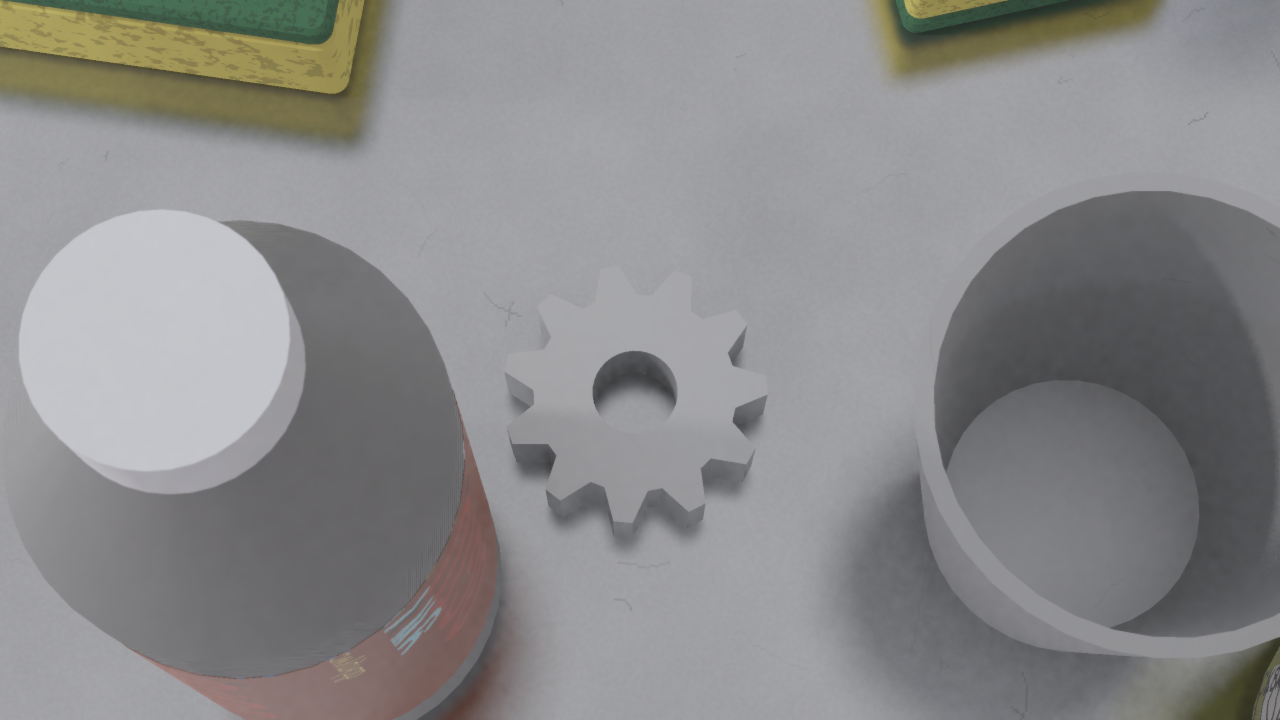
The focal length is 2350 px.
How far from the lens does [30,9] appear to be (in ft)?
1.381

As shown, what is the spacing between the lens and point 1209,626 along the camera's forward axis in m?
0.357

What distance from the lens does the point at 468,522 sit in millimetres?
339

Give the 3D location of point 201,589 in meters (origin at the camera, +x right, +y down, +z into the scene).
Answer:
(-0.054, 0.028, 0.289)

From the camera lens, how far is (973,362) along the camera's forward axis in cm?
39.1

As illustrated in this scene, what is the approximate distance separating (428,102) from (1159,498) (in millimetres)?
153

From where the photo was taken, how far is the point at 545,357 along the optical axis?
41.3cm

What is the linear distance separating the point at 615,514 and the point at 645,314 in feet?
0.119

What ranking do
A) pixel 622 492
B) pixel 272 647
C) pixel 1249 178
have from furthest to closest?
pixel 1249 178 → pixel 622 492 → pixel 272 647

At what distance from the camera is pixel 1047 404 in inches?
16.68

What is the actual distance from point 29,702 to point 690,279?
5.45 inches

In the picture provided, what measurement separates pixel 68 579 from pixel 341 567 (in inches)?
1.40

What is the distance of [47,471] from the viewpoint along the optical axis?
0.290 metres

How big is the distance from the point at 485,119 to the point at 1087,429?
0.125m

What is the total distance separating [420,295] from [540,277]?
2.2 cm

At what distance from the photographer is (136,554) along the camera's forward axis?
28.6 cm

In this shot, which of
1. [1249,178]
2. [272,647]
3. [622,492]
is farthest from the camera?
[1249,178]

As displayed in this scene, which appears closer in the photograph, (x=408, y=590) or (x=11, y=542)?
(x=408, y=590)

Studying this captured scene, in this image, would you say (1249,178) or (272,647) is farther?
(1249,178)

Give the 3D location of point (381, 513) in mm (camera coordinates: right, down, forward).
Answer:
(-33, 19, 296)

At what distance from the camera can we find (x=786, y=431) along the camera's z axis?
0.426m

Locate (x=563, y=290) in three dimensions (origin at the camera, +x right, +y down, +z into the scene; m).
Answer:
(-0.014, -0.013, 0.433)

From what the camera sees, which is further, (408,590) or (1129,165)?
(1129,165)
